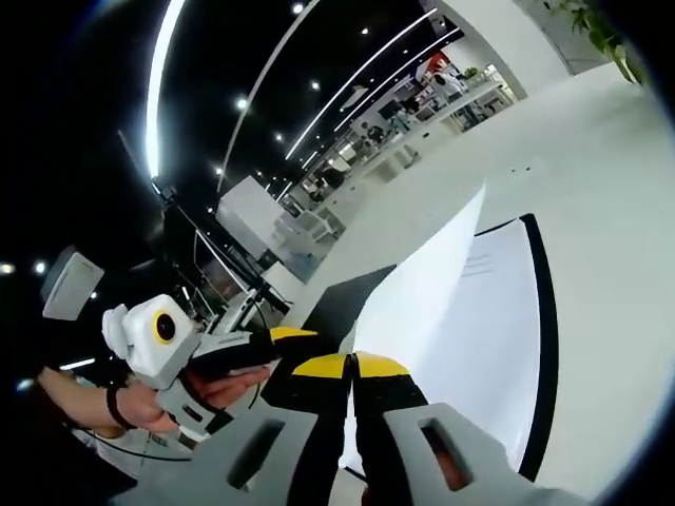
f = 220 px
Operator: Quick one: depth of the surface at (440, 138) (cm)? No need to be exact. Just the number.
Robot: 186
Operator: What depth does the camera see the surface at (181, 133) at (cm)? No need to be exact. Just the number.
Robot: 218
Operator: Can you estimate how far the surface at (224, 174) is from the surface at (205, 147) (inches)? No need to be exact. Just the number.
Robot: 38
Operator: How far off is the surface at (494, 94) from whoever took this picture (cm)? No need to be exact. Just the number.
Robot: 219
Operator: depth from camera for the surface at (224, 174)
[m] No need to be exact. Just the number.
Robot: 3.75
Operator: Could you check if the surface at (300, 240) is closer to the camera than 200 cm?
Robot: No
